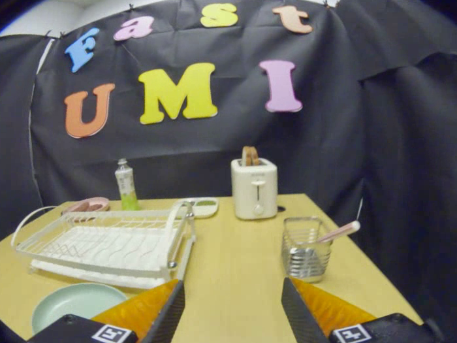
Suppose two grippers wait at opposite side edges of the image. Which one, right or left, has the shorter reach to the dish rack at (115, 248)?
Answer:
left
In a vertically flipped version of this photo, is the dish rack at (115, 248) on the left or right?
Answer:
left
